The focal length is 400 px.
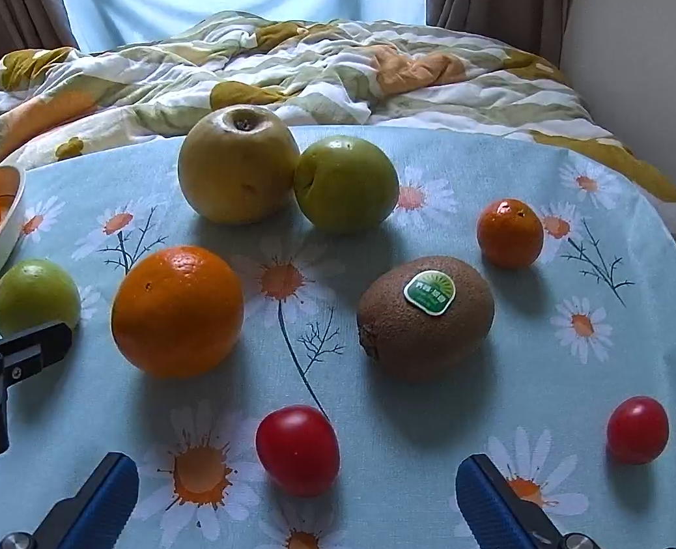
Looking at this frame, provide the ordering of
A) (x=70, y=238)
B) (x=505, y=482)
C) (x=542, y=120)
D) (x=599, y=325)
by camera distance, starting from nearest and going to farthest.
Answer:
1. (x=505, y=482)
2. (x=599, y=325)
3. (x=70, y=238)
4. (x=542, y=120)

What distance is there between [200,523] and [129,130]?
725 mm

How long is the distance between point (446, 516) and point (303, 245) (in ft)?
0.500

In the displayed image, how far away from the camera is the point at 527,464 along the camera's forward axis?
0.464ft

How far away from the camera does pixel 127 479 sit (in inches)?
3.53

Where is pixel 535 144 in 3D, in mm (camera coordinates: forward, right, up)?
(292, 163, 113)

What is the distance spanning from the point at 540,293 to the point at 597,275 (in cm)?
4.9

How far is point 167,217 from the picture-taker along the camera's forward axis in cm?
24.2

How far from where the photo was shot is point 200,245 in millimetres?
223

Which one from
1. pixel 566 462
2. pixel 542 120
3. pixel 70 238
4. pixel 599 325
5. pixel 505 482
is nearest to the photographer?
pixel 505 482

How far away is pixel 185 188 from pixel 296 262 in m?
0.076

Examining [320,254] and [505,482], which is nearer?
[505,482]

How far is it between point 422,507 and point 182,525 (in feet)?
0.318

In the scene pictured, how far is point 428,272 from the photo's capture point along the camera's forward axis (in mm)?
160

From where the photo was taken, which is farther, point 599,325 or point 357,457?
point 599,325

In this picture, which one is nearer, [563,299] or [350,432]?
[350,432]

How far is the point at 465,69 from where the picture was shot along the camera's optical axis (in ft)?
2.498

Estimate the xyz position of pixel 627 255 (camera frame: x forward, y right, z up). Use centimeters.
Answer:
(21.5, 19.2, 2.3)

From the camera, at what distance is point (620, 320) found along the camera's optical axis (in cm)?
18.6

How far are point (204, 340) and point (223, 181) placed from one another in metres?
0.091

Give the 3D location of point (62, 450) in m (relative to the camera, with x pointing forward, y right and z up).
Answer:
(0.145, -0.133, -0.080)

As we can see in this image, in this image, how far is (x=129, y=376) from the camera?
0.561 ft

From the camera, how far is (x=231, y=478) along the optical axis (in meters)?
0.141
